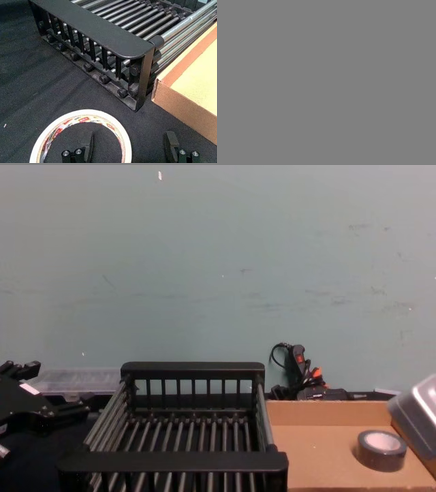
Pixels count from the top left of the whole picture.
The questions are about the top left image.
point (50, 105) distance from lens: 21.8 cm
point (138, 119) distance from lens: 19.9 cm
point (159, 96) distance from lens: 19.7 cm
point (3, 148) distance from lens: 18.5 cm
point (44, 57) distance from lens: 28.1 cm
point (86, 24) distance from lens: 17.4 cm
